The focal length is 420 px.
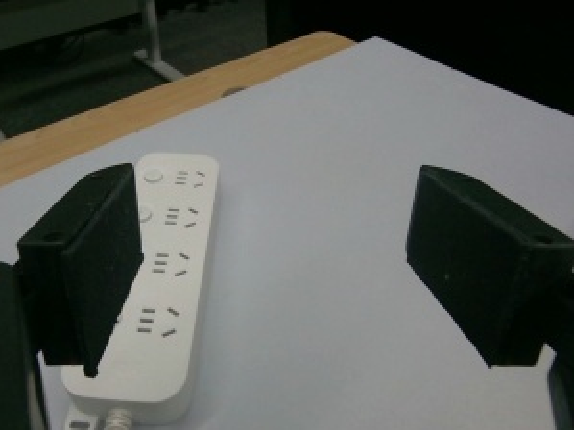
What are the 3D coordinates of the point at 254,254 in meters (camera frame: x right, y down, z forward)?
(-0.026, 0.030, 0.319)

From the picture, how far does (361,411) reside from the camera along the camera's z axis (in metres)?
0.246

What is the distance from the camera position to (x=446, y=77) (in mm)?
556

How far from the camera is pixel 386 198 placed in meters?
0.379

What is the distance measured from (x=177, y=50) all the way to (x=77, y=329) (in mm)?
2283

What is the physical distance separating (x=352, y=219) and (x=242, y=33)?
7.341 ft

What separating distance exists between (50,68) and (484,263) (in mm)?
2343

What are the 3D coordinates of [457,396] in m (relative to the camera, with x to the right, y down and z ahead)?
(0.101, 0.108, 0.258)

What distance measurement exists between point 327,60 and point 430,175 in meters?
0.500

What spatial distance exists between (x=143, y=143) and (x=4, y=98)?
1788 millimetres

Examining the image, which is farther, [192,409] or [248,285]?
[248,285]

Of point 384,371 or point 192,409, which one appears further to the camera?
point 384,371

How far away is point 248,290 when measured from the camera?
0.970 feet

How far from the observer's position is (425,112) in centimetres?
49.0

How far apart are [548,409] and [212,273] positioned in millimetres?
223

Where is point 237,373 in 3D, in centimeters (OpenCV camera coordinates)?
(-3.1, 9.7, 25.2)

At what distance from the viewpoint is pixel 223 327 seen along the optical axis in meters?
0.273

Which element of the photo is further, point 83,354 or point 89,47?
point 89,47

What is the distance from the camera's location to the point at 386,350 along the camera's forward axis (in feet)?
0.901

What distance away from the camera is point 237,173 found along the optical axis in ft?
1.259

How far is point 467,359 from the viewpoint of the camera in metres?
0.276

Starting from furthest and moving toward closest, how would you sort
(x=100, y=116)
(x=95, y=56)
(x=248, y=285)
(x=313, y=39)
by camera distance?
(x=95, y=56) → (x=313, y=39) → (x=100, y=116) → (x=248, y=285)

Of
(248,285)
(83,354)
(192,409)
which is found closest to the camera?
(83,354)
